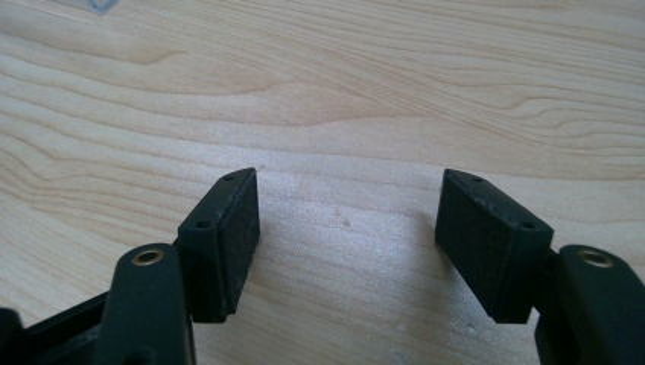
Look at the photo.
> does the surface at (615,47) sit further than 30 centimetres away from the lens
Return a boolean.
false
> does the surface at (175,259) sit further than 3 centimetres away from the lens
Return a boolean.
true
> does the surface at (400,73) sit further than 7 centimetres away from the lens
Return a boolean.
true
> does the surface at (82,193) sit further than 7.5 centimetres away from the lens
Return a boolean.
true
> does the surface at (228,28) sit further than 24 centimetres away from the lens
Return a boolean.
false
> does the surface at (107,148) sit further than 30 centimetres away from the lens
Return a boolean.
false
